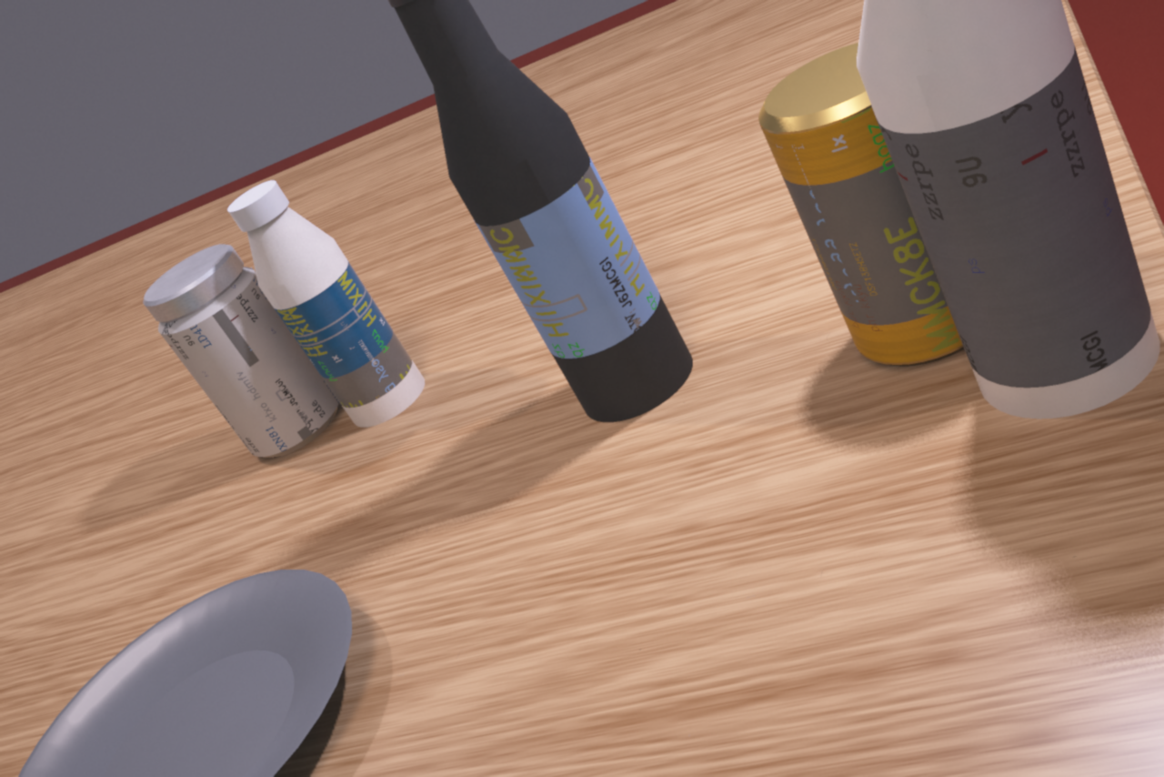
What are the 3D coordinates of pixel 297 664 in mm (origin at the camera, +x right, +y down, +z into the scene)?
(-125, 121, 549)

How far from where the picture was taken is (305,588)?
0.58 meters

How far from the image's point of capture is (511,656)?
49.4cm

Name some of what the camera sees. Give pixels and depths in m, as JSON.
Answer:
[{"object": "jar", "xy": [241, 352], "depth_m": 0.706}]

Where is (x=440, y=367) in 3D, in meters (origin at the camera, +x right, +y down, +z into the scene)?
(-0.084, -0.013, 0.745)

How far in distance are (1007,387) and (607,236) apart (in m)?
0.19

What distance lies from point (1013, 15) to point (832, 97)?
95mm

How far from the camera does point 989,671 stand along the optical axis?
38.2 cm

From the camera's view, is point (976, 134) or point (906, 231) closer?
point (976, 134)

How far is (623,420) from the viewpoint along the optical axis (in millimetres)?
599

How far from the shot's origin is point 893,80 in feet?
1.32

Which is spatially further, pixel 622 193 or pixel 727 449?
pixel 622 193

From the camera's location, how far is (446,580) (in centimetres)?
55.9

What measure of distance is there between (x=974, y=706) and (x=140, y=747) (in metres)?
0.37

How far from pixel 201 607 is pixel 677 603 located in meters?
0.26

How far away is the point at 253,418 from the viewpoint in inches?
28.55

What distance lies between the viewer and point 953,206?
1.383 ft

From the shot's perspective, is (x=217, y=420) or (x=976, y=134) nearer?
(x=976, y=134)
